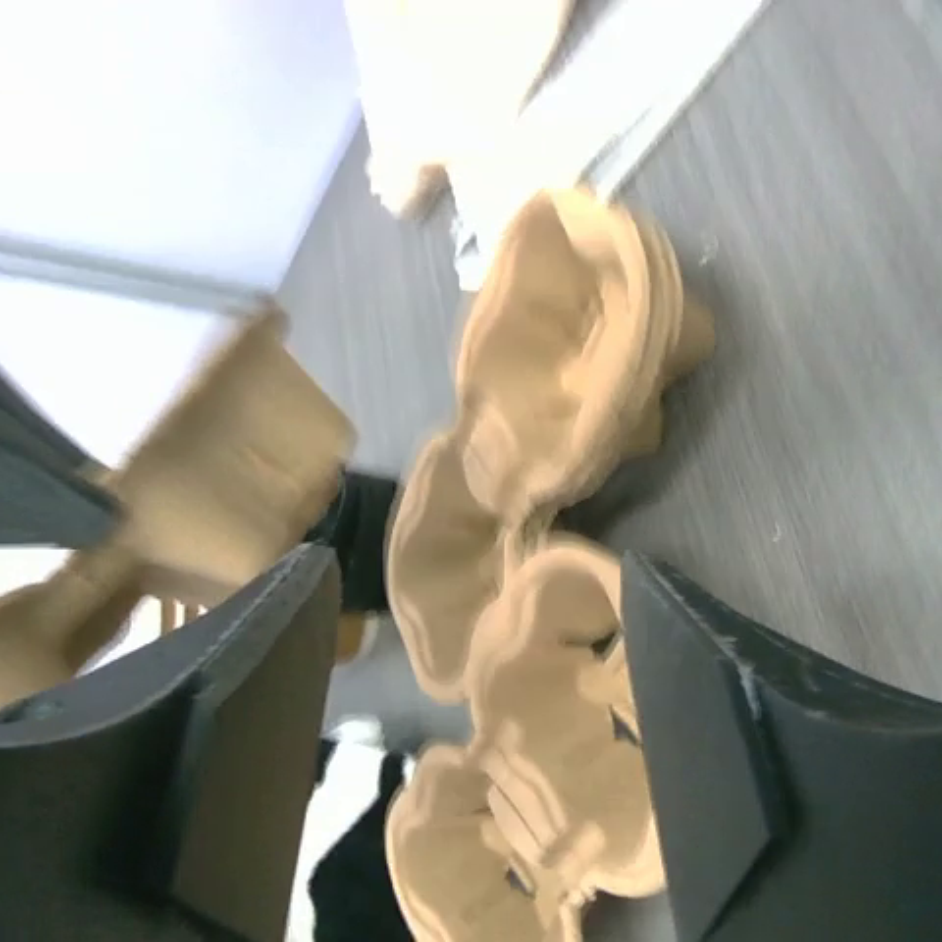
### I need to line up with the tan pulp cup carrier at (530,819). How far sideways? Measure in centimeters. Answer in a sentence.
Centering the tool tip on the tan pulp cup carrier at (530,819) calls for a sideways translation of 1.6 cm right.

